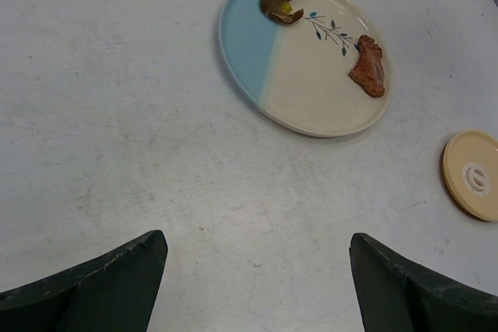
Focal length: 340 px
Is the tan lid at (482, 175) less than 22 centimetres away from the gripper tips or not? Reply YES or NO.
NO.

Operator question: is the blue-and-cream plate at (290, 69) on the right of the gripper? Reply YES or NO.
YES.

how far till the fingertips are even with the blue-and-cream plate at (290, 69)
Approx. 25.5 centimetres.

